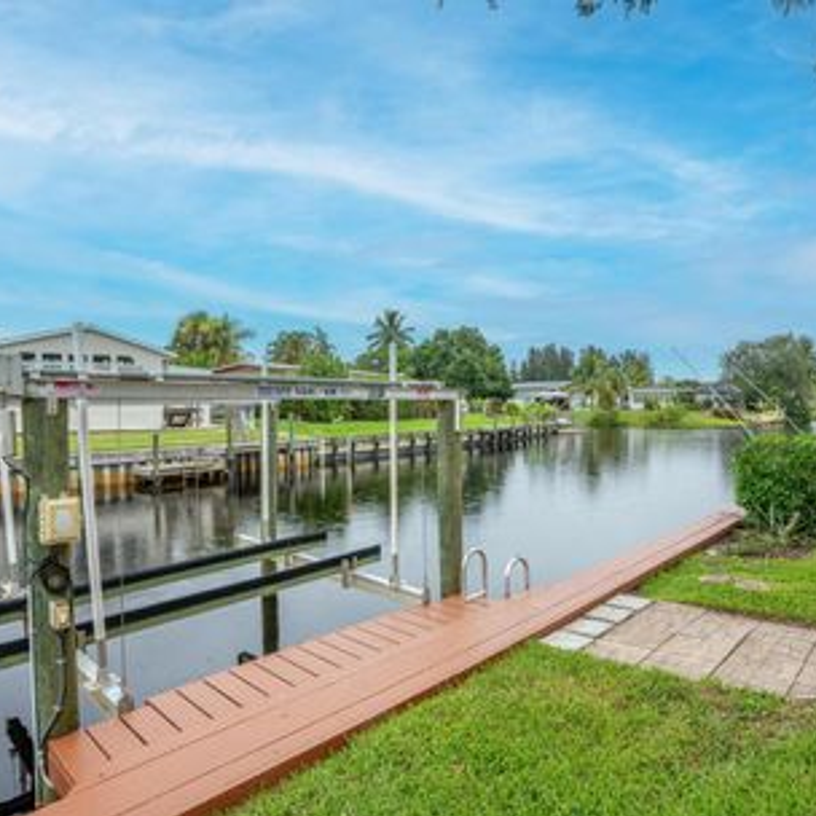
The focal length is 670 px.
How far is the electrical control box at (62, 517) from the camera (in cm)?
339.5
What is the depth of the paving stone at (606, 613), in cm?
532.4
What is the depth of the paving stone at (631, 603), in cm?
561.7
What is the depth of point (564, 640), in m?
4.691
